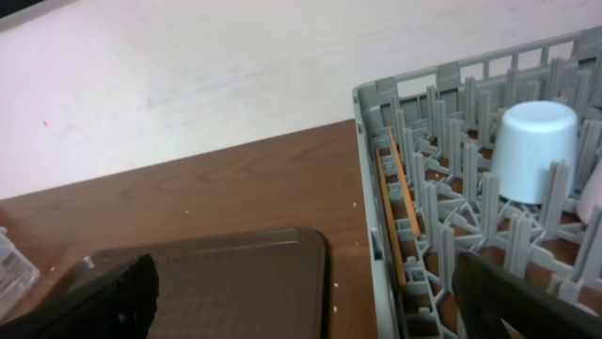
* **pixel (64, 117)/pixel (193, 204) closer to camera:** Pixel (193, 204)
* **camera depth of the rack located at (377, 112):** 51 centimetres
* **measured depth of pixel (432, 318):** 26 centimetres
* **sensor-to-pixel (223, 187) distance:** 55 centimetres
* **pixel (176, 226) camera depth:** 50 centimetres
